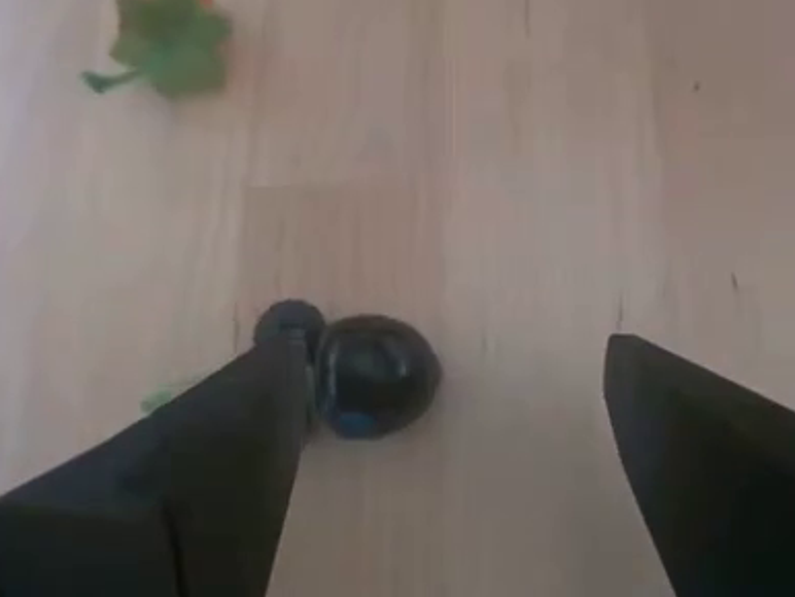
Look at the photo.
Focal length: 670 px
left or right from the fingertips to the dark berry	left
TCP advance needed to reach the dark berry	1.1 centimeters
